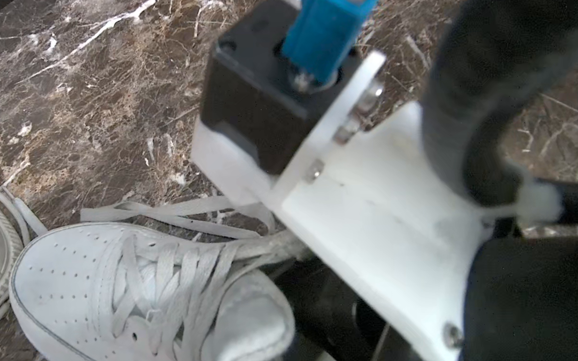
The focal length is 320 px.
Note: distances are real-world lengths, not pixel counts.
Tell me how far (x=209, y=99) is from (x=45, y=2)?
415mm

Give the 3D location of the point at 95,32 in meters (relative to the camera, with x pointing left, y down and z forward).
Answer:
(0.216, -0.156, 0.330)

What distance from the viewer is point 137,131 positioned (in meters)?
0.280

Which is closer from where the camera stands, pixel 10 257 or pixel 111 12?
pixel 10 257

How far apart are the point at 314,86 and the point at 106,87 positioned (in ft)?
0.968

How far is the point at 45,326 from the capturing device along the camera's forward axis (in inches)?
6.05

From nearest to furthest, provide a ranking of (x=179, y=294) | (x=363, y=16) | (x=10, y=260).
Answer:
(x=363, y=16) < (x=179, y=294) < (x=10, y=260)

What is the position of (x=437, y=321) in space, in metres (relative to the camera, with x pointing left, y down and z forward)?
(-0.035, 0.033, 0.088)

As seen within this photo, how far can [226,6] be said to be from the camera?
363mm

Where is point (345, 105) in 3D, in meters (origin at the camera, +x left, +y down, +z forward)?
(-0.012, -0.016, 0.080)

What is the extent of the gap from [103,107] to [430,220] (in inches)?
11.72

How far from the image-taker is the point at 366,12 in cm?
7.3

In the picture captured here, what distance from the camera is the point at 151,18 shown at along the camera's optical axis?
346 millimetres

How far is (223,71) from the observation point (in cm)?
8.1

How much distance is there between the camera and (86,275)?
16.0 cm

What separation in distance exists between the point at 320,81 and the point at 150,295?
13.0 centimetres

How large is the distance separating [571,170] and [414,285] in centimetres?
28.3

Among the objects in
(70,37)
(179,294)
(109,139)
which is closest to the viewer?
(179,294)

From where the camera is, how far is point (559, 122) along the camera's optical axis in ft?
1.077

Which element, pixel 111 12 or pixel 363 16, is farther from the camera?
pixel 111 12

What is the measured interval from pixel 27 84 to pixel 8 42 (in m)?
0.073

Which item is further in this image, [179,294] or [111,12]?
[111,12]

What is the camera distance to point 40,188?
242mm
